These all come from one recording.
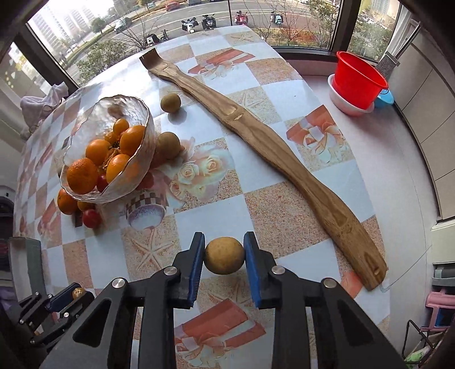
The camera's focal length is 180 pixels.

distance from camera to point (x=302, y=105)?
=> About 16.8 cm.
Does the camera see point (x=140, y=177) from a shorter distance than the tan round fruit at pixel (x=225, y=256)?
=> Nope.
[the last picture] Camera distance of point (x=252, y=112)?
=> About 17.5 cm.
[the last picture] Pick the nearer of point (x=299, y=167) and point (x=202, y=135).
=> Point (x=299, y=167).
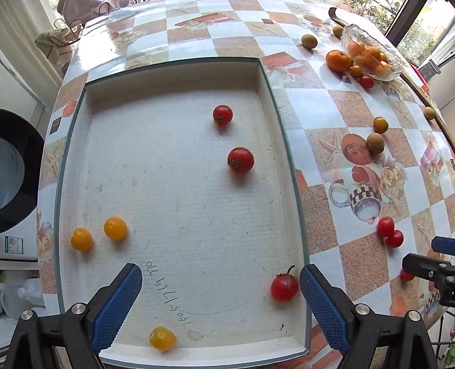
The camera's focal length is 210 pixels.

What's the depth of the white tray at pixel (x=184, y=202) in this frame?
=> About 17.5 cm.
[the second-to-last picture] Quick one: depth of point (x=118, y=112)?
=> About 17.4 cm.
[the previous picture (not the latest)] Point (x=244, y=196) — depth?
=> About 15.3 cm.
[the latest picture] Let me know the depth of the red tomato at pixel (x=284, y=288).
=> About 14.1 cm.
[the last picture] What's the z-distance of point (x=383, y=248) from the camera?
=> About 17.3 cm.
